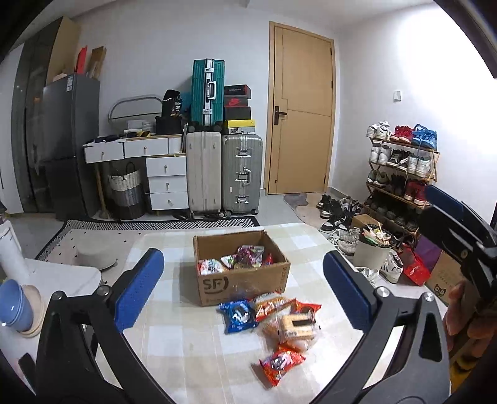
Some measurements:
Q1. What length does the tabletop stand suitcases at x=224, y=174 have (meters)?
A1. 0.767 meters

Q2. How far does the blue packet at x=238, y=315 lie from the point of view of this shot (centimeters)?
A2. 37.5 centimeters

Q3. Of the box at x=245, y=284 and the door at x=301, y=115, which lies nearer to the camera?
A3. the box

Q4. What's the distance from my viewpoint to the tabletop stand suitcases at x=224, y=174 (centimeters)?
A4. 168.9 centimeters

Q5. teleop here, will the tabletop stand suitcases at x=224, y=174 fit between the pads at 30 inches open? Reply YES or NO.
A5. YES

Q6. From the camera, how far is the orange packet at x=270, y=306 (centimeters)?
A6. 36.6 centimeters

